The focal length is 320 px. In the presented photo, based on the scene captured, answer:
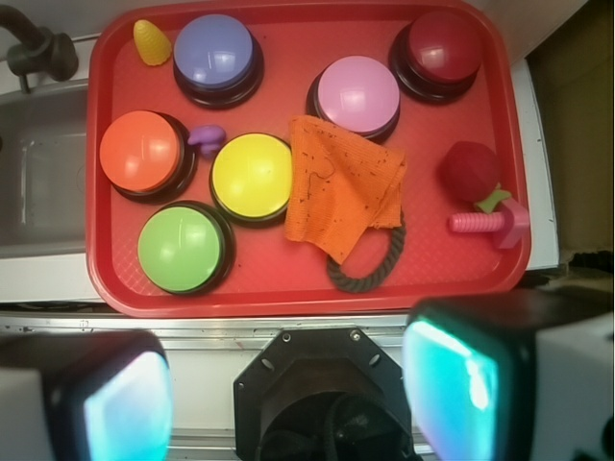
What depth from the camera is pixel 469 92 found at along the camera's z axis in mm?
301

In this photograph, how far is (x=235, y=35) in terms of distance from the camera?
269mm

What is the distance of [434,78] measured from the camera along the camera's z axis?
0.27 meters

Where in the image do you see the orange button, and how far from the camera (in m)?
[140,153], 0.264 m

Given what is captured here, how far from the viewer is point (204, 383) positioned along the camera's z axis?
28.1 centimetres

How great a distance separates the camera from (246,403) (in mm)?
266

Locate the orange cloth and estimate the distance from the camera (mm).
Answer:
(341,187), 268 mm

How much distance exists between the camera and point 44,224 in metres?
0.29

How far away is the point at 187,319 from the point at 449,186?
10.37 inches

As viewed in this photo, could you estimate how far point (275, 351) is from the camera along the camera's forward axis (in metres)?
0.27

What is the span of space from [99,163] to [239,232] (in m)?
0.15

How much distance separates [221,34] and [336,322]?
0.27 m

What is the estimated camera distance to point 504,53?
0.941 feet

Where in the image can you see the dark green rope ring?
[370,274]

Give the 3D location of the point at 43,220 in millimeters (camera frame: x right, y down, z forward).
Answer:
(-243, -14, 295)

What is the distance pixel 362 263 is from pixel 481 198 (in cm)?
11.8

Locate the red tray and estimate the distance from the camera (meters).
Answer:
(289, 289), 0.290 meters

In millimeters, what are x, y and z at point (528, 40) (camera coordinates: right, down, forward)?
(217, -178, 263)
